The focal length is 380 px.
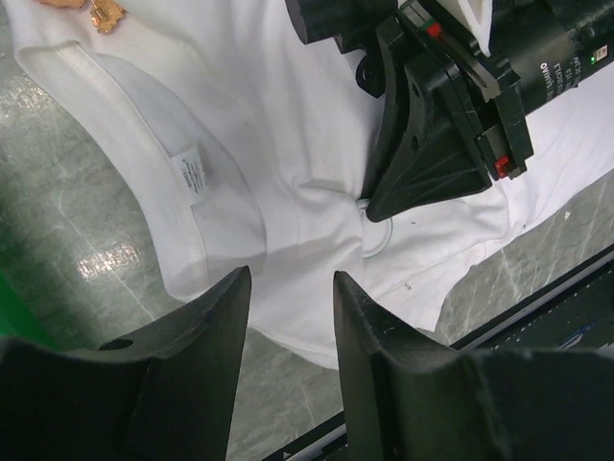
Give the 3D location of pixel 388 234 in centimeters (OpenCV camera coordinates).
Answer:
(6.1, 0.1, 28.1)

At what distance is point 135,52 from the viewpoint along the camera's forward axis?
19.5cm

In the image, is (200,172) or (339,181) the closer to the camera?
(200,172)

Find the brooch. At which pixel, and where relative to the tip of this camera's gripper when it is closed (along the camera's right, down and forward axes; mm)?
(106, 13), offset (-93, -126, 34)

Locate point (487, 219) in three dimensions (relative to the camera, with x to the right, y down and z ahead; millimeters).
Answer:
(153, -11, 313)

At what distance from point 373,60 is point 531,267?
27.7cm

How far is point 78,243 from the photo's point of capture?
0.213 m

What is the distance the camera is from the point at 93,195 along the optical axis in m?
0.209

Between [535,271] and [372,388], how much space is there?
1.317ft

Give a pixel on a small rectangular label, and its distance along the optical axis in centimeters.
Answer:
(189, 176), 22.6 centimeters

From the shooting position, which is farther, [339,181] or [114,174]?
[339,181]

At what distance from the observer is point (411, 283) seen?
31.1 centimetres

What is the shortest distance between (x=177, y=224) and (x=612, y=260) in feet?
1.617

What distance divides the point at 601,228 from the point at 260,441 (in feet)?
1.372

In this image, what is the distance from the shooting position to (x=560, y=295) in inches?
16.64

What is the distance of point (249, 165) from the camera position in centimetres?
23.7

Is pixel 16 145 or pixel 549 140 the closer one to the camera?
pixel 16 145

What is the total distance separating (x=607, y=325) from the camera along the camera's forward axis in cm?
47.4

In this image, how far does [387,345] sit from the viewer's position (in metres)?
0.076
